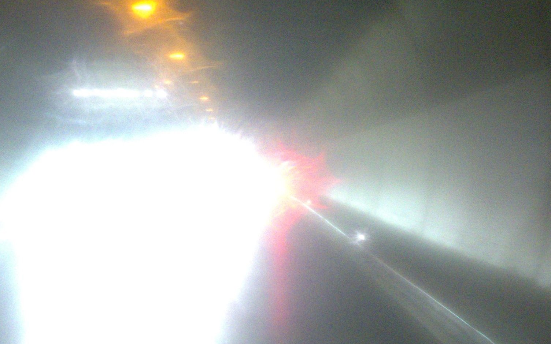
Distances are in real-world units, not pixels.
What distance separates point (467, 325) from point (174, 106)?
23472 mm

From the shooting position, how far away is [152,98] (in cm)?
3435

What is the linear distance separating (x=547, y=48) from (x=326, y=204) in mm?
16272

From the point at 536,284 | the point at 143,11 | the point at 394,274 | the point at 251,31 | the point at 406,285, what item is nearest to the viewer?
the point at 536,284

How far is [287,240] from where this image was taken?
3093cm

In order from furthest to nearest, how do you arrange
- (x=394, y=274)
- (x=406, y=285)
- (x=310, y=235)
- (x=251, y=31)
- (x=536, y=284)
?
(x=251, y=31), (x=310, y=235), (x=394, y=274), (x=406, y=285), (x=536, y=284)

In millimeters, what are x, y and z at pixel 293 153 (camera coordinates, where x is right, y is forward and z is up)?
(447, 31010, 447)

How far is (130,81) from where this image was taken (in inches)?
1376

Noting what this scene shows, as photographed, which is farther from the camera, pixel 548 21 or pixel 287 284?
pixel 287 284

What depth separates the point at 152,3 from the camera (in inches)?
1021

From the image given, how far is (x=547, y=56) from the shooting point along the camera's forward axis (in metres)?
15.1

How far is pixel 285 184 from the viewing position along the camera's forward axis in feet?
102

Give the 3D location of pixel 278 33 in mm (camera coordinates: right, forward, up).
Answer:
(89, 33908, 3713)

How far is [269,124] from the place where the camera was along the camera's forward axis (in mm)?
30794

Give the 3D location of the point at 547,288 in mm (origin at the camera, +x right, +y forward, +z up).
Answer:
(2885, 13322, -1232)

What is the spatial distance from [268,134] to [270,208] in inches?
71.3

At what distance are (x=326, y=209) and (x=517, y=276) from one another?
16142mm

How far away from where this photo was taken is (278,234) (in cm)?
3085

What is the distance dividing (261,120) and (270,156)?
2.98 feet

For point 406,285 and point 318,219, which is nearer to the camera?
point 406,285

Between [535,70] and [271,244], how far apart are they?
52.7 ft

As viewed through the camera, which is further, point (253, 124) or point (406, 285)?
point (253, 124)

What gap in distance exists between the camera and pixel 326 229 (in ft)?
101
